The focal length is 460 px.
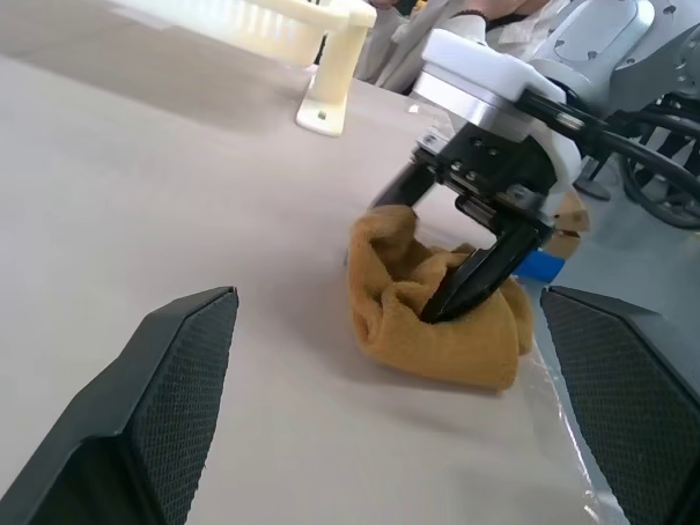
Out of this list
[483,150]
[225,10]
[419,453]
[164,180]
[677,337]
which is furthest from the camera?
[225,10]

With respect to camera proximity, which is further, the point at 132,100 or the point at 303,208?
the point at 132,100

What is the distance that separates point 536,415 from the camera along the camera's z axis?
8.24 inches

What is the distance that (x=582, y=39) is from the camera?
0.219 m

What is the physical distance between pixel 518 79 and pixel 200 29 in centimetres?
25.8

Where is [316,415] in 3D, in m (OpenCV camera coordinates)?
(-0.013, 0.058, 0.172)

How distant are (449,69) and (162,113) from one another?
0.245 metres

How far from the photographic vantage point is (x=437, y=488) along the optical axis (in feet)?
0.537

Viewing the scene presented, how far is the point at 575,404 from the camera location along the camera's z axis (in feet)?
0.283

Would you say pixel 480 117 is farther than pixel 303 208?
No

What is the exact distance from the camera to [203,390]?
79 mm

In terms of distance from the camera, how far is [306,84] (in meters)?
0.499

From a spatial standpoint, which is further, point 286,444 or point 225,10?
point 225,10

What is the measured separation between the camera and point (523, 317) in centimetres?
24.1

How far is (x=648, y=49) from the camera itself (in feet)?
0.695

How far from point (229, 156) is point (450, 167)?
0.536 ft

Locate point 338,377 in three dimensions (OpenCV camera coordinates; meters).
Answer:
(-0.005, 0.048, 0.189)

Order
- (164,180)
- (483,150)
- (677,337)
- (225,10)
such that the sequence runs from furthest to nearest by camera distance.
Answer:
(225,10)
(164,180)
(483,150)
(677,337)

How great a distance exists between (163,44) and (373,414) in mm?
451

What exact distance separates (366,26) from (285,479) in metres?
0.403

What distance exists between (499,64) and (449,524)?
16.3cm

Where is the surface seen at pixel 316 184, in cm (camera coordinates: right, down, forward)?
(-2.4, -5.5, 32.3)

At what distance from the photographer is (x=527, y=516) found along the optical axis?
6.52 inches
